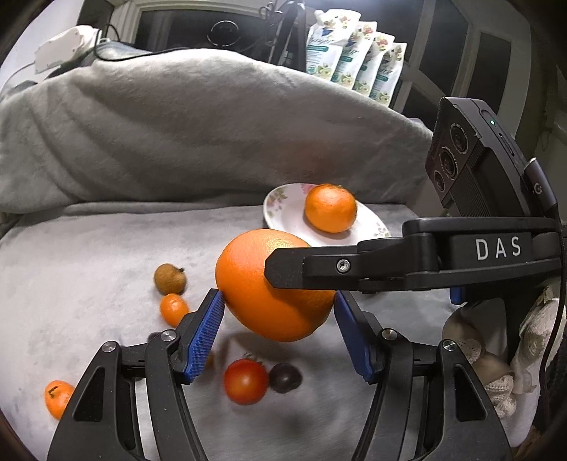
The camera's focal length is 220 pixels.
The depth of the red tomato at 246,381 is 11.6 centimetres.
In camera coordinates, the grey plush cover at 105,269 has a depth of 16.4 centimetres.
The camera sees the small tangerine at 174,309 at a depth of 14.8 centimetres.
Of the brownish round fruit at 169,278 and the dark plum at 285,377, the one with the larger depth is the brownish round fruit.
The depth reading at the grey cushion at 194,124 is 19.5 centimetres.
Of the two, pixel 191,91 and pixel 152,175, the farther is pixel 152,175.
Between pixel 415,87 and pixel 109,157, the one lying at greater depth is pixel 415,87.
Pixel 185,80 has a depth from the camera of 16.1 centimetres.
